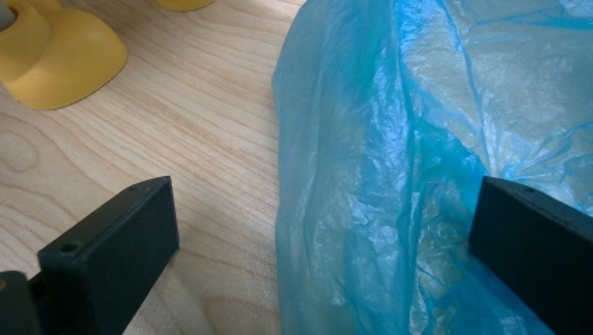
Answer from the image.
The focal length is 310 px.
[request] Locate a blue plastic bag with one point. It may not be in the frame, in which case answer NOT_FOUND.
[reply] (392, 140)
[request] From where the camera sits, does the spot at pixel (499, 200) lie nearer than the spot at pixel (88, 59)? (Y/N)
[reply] Y
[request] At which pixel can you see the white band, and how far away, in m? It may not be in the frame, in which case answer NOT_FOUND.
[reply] NOT_FOUND
